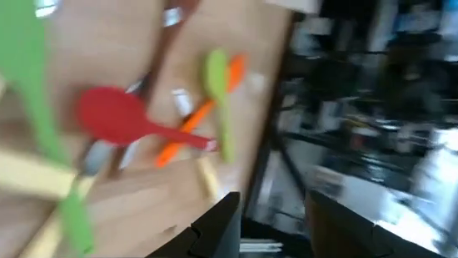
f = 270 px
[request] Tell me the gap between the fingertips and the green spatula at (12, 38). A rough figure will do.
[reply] 15 centimetres.
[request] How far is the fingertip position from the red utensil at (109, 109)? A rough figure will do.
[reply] 15 centimetres.
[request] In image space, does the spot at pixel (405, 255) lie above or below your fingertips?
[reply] Below.
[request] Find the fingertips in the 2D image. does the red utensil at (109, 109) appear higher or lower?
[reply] Higher.
